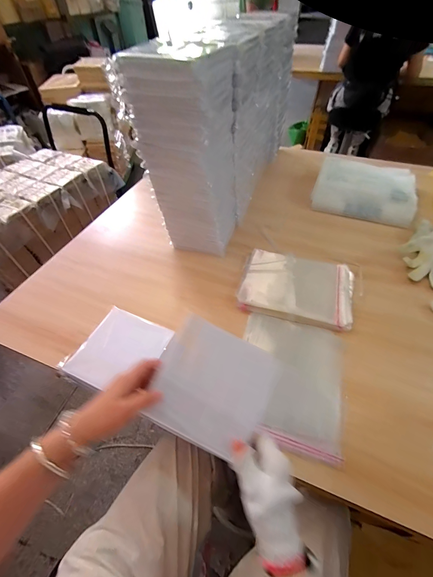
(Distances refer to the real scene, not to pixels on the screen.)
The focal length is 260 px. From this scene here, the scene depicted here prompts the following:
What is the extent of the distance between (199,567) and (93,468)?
0.545m

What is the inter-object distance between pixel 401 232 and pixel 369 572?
0.942 metres

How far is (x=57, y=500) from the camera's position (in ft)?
3.349

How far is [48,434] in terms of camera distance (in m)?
0.307

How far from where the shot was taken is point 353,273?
0.671 meters

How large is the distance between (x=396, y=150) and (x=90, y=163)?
2036mm

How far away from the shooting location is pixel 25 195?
4.211ft

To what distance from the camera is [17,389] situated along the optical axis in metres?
1.350

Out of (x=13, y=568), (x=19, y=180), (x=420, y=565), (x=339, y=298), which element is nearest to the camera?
(x=339, y=298)

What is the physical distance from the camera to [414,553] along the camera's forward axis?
0.691 meters

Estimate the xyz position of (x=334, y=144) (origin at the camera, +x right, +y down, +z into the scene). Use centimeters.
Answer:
(97.7, -119.3, 213.5)

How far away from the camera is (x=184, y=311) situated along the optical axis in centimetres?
66.4

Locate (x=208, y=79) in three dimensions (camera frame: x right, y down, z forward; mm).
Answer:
(-13, -342, 424)

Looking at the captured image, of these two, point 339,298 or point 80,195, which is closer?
point 339,298

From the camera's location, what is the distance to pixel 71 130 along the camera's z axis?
6.329ft

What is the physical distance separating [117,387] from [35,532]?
1148 mm

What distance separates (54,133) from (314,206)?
2.024 m

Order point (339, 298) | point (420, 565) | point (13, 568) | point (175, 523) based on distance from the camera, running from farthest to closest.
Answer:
point (13, 568), point (420, 565), point (339, 298), point (175, 523)

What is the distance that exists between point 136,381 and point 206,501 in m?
0.351

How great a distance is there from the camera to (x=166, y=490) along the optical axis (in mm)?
465

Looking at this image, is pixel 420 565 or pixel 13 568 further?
pixel 13 568

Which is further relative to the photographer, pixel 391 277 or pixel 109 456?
pixel 109 456

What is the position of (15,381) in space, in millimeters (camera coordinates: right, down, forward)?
(-1058, 491, 1360)
